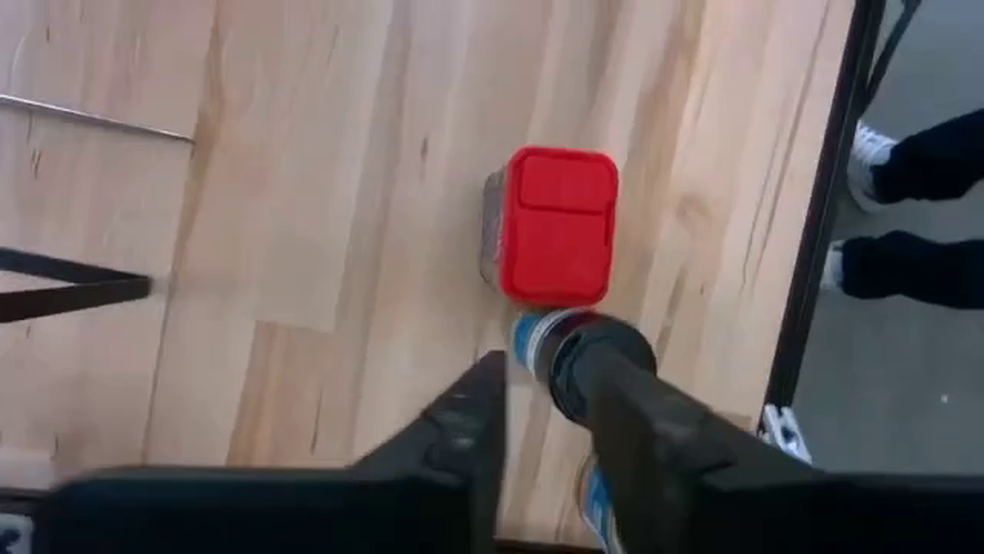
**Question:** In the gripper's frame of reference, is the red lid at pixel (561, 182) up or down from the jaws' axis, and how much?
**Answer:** 2.3 cm up

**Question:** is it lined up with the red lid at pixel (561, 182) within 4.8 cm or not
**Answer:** Yes

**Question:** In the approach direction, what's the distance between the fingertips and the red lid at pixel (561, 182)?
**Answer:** Roughly 11.2 cm

